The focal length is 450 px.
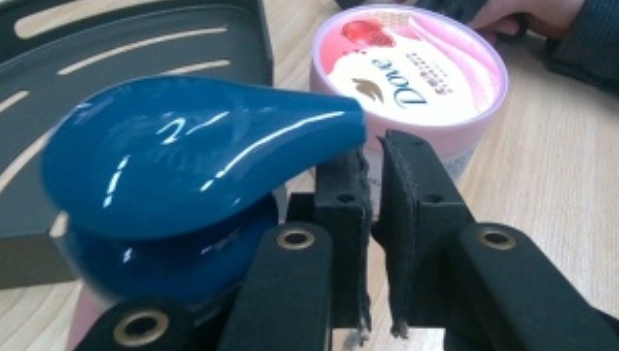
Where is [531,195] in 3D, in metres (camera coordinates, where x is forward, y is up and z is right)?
(0.257, -0.012, 0.130)

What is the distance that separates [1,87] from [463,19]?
29.1cm

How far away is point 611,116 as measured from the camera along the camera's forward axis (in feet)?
1.005

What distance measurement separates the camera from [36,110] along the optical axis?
268 mm

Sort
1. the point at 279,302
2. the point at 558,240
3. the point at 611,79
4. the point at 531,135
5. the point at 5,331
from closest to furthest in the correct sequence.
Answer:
1. the point at 279,302
2. the point at 5,331
3. the point at 558,240
4. the point at 531,135
5. the point at 611,79

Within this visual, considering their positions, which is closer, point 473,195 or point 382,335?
point 382,335

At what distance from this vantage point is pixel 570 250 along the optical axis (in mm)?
234

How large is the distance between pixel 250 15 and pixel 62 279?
22.3cm

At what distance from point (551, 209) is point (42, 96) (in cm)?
31.0

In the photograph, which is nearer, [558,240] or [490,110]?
[490,110]

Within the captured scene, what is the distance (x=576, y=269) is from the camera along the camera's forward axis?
227mm

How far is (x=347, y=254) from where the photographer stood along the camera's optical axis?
8.1 cm

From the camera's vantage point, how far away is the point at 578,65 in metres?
0.317

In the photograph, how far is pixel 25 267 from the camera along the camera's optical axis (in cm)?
19.1

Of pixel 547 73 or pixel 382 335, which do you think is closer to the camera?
pixel 382 335

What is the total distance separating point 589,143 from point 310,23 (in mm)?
219

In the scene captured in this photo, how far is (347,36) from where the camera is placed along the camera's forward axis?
22.0 centimetres

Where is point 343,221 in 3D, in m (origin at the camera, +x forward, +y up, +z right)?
(0.080, -0.008, 0.006)

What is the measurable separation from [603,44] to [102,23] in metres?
0.351

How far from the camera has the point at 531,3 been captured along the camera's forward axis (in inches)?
11.47

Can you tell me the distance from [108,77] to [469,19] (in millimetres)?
237

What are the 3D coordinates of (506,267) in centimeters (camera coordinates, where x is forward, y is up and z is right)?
(6.4, -1.3, 2.8)

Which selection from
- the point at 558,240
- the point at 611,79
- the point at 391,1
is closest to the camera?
the point at 558,240
